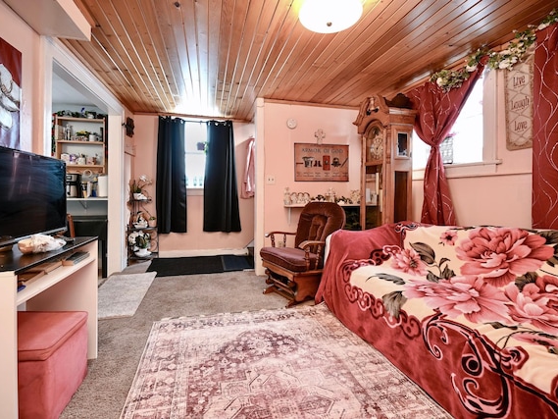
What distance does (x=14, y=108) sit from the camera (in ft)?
5.27

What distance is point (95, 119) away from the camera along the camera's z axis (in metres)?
3.67

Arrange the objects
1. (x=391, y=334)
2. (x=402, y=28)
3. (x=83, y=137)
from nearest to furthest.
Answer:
(x=391, y=334), (x=402, y=28), (x=83, y=137)

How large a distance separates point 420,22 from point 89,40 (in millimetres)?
2399

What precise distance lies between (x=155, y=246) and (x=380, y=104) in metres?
3.83

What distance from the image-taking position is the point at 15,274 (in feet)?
3.16

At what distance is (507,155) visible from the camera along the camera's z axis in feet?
7.01

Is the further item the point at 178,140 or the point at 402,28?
the point at 178,140

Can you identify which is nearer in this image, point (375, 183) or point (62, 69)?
point (62, 69)

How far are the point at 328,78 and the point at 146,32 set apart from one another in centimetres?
180

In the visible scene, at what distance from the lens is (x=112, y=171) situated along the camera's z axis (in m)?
3.40

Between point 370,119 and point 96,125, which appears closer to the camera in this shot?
point 370,119

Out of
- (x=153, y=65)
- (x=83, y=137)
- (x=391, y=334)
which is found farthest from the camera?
(x=83, y=137)

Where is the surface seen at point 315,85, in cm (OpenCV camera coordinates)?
(42, -144, 312)

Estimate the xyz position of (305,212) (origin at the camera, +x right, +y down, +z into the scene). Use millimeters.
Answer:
(313, 36, 3225)

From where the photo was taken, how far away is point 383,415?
1.25 metres

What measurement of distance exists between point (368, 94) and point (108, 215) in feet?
12.2

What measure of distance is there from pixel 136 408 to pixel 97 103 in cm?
315

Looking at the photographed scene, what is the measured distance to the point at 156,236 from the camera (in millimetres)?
4311

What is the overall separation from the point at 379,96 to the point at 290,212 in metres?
1.72

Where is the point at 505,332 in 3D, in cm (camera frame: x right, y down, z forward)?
(95, 52, 116)

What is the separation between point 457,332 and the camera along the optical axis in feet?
4.07

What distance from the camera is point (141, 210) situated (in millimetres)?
4254
